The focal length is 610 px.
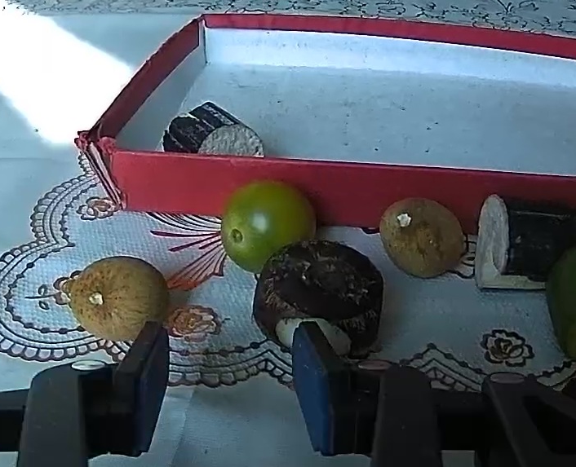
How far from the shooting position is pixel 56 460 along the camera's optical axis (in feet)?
0.235

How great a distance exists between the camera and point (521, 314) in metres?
0.205

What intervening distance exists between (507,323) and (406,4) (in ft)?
1.387

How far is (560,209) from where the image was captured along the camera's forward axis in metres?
0.203

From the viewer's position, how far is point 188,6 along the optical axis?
0.514 metres

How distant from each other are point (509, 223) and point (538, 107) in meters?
0.181

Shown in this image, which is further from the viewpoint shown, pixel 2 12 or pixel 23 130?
pixel 2 12

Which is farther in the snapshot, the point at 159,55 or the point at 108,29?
the point at 108,29

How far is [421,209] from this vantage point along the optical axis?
0.702 ft

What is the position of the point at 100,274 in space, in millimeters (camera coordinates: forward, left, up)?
(180, 57, -13)

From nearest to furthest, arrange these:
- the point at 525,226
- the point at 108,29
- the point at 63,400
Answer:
the point at 63,400
the point at 525,226
the point at 108,29

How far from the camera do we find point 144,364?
11.7 cm

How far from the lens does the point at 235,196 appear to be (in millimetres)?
212

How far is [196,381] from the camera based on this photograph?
177 mm

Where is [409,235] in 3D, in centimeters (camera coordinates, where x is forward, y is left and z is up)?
(21.0, -4.2, -0.1)

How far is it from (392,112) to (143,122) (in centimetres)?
13.8

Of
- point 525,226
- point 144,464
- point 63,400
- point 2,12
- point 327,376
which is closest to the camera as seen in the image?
point 63,400

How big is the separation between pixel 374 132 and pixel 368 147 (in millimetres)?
18

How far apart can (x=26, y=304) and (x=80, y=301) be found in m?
0.035

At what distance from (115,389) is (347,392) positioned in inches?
1.64

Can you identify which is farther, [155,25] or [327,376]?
[155,25]

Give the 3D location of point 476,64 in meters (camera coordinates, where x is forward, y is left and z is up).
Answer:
(0.376, -0.125, 0.108)

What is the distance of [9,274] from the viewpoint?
21.1cm
